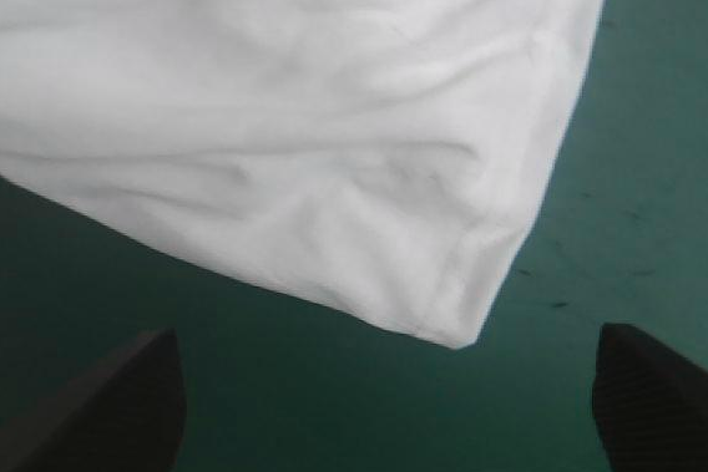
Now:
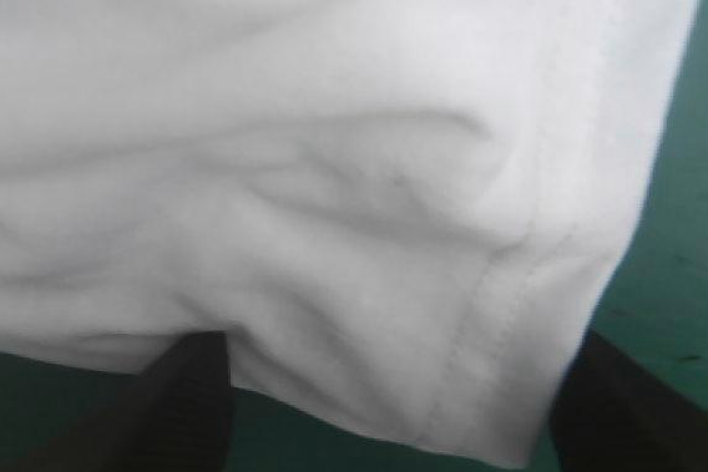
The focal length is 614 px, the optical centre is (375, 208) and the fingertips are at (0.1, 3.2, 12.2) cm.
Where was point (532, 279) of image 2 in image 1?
[486, 240]
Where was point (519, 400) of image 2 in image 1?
[473, 306]
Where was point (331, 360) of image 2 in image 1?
[376, 281]
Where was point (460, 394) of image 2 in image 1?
[444, 301]
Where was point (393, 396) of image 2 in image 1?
[407, 301]
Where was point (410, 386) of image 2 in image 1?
[417, 296]
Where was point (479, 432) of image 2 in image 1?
[453, 322]
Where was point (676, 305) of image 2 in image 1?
[553, 270]
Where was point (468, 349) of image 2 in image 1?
[450, 276]
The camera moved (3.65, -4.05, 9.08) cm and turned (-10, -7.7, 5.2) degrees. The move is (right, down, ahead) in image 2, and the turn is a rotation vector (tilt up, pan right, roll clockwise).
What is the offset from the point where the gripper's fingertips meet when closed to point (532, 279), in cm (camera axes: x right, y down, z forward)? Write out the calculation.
In image 1: (486, 240)
Lens distortion: small
Without the rotation = (486, 240) rotated by (10, 7.7, -5.2) degrees = (573, 117)
Shift in y = 117 − 279 = -162 px
Pixels from centre = 117 − 208 = -91 px
Depth = (focal length × move down − pixels from centre × move ahead) ÷ shift = (614 × (-4.05) − (-91) × 9.08) ÷ (-162) = (-2486.7 − (-826.28)) ÷ (-162) = -1660.42 ÷ (-162) = 10.2 cm
Right of the camera = (x − centre x) × depth ÷ focal length = (532 − 375) × 10.2 ÷ 614 = 2.6 cm
Down from the camera = (y − centre y) × depth ÷ focal length = (279 − 208) × 10.2 ÷ 614 = 1.2 cm
From the fingertips = (right, down, depth) − fingertips = (2.6, 1.2, 10.2) − (0.1, 3.2, 12.2) = (2.5, -2.0, -2.0) cm
Between the fingers? no
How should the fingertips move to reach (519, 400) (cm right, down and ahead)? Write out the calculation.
In image 1: (473, 306)
Lens distortion: small
Without the rotation = (473, 306) rotated by (10, 7.7, -5.2) degrees = (562, 186)
Shift in y = 186 − 400 = -214 px
Pixels from centre = 186 − 208 = -22 px
Depth = (focal length × move down − pixels from centre × move ahead) ÷ shift = (614 × (-4.05) − (-22) × 9.08) ÷ (-214) = (-2486.7 − (-199.76)) ÷ (-214) = -2286.94 ÷ (-214) = 10.7 cm
Right of the camera = (x − centre x) × depth ÷ focal length = (519 − 375) × 10.7 ÷ 614 = 2.5 cm
Down from the camera = (y − centre y) × depth ÷ focal length = (400 − 208) × 10.7 ÷ 614 = 3.3 cm
From the fingertips = (right, down, depth) − fingertips = (2.5, 3.3, 10.7) − (0.1, 3.2, 12.2) = (2.4, 0.1, -1.5) cm
Between the fingers? maybe
